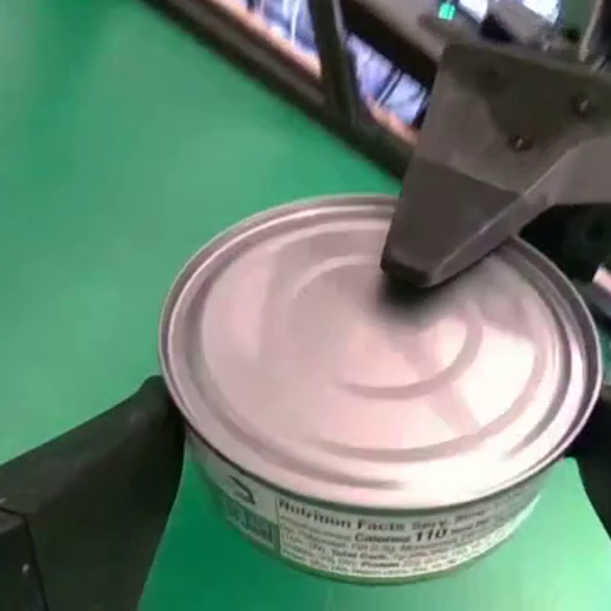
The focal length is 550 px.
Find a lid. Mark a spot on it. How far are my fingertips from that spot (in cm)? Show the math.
Where the fingertips would meet: pixel (381, 400), depth ≈ 10.9 cm
Lid: pixel (321, 340), depth ≈ 10.1 cm
Forward = object depth - fingertip depth = 10.1 - 10.9 = -0.8 cm
Right of the fingertips ≈ -1.2 cm
Down from the fingertips ≈ -1.2 cm
Total distance = √(forward² + right² + down²) = √((-0.8)² + (-1.2)² + (-1.2)²) = 1.9 cm
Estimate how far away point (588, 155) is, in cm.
13.0
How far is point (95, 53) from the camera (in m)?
0.327
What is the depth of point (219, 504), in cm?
9.9
